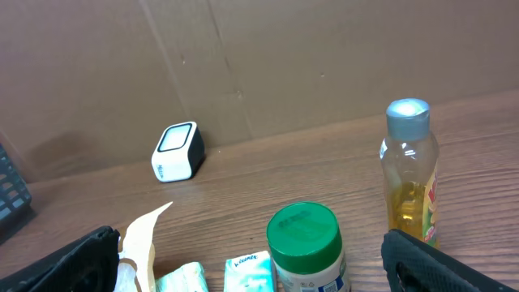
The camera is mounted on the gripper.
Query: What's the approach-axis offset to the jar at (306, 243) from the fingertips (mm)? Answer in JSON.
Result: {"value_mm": 93}
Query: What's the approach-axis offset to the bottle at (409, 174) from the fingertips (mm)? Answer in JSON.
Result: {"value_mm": 114}
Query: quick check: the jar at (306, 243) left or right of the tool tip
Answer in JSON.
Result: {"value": "right"}
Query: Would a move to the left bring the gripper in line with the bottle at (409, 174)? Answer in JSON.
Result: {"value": false}
